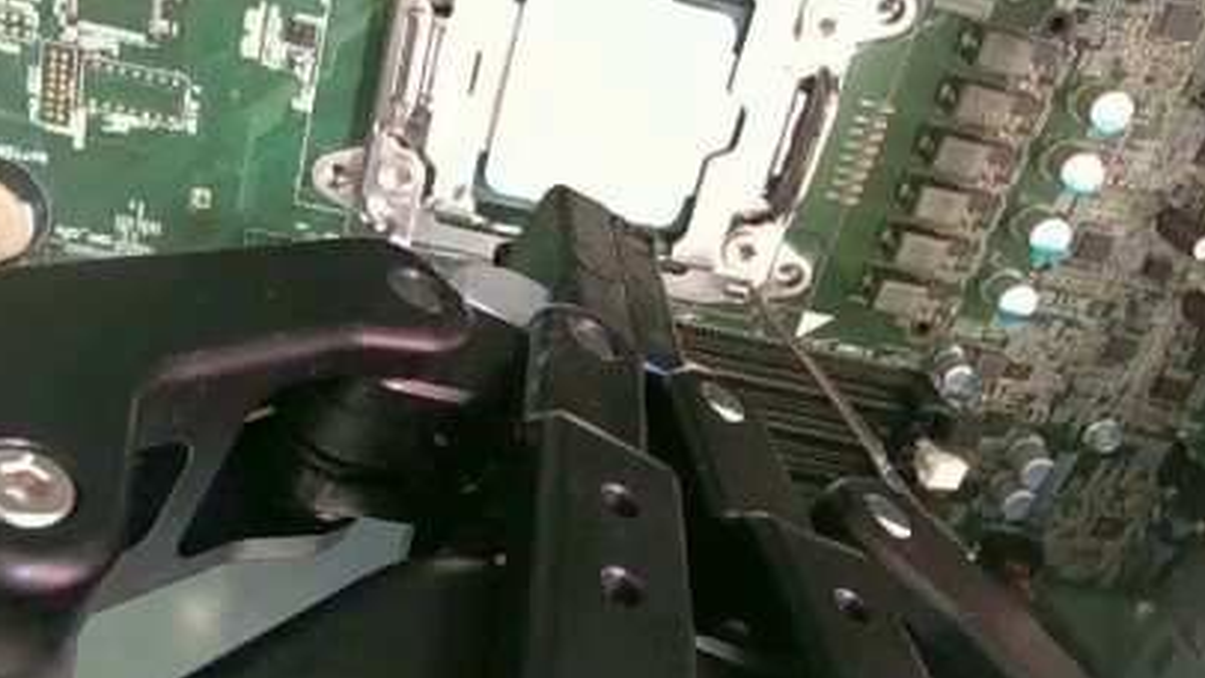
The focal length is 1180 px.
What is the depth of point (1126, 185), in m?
0.24
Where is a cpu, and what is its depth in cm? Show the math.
Position in the image: (623, 90)
Opposite edges: (507, 78), (734, 127)
Size in pixels = sqrt((734 - 507)^2 + (127 - 78)^2) = 232 px
Actual size: about 4.4 cm
Depth = focal length * actual size / size in pixels = 1180 * 4.4 / 232 = 22.4 cm
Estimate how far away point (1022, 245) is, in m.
0.24
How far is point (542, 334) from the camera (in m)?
0.12
